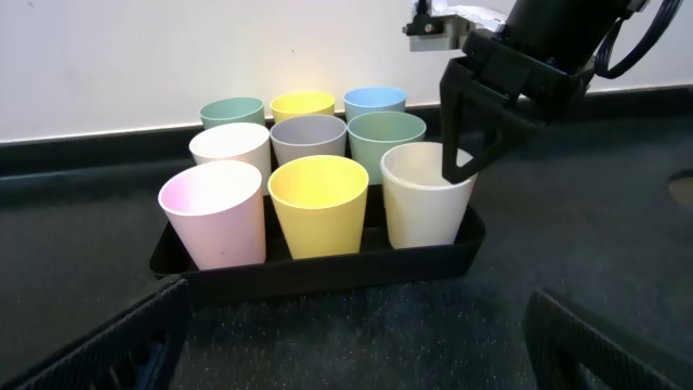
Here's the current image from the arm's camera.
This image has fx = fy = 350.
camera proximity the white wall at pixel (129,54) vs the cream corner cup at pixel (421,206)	cream corner cup
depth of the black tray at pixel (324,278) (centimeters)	27.4
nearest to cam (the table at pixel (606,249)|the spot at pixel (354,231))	spot at pixel (354,231)
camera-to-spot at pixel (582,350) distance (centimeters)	7.4
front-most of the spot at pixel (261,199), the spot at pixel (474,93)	spot at pixel (474,93)
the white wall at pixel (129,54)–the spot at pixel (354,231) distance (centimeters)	36.5
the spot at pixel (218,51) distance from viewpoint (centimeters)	42.7
